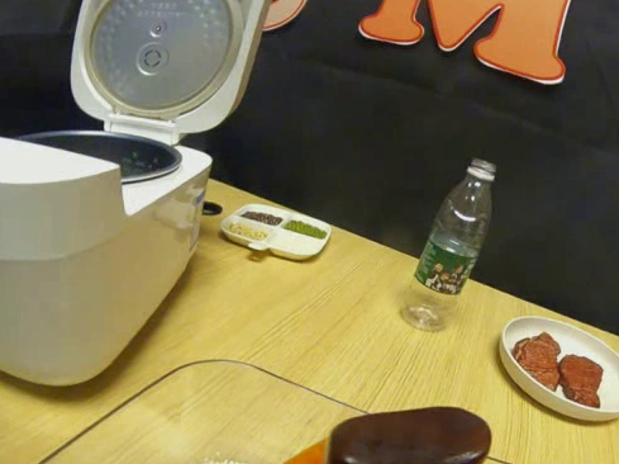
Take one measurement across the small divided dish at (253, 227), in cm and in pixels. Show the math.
Real size ≈ 17.0 cm
Opposite edges: (223, 219), (327, 242)
Size in pixels = √((327 - 223)² + (242 - 219)²) = 107 px
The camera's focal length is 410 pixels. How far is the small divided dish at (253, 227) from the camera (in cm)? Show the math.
Depth = focal length · real size / size in pixels = 410 · 17.0 / 107 = 65.1 cm
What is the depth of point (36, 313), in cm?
16.8
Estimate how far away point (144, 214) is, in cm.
23.3
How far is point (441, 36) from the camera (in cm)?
55.9
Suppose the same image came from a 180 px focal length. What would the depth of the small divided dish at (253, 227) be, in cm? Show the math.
Depth = focal length · real size / size in pixels = 180 · 17.0 / 107 = 28.6 cm
